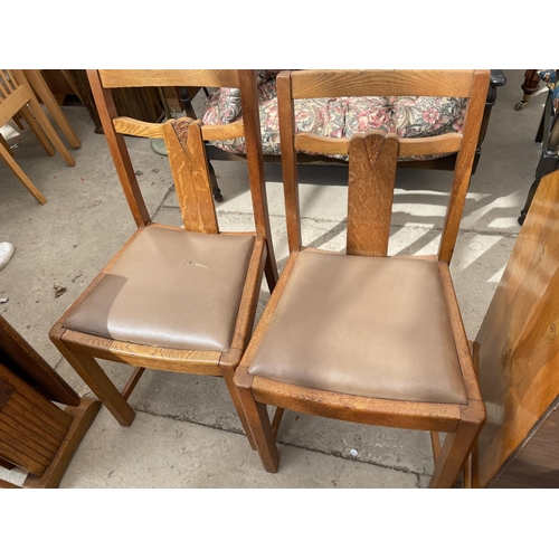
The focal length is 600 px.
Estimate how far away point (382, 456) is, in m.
1.50
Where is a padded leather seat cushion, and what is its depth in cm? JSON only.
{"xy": [362, 331], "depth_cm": 122.5}
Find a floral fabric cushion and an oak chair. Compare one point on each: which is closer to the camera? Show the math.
Floral fabric cushion: pixel (337, 115), depth: about 200.3 cm
Oak chair: pixel (366, 292), depth: about 129.8 cm
Compare the depths: 129.8 < 200.3
Closer to the camera: oak chair
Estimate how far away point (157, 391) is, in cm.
168.9
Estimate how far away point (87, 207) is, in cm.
240.2
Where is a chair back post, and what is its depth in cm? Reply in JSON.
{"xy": [256, 159], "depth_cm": 135.1}
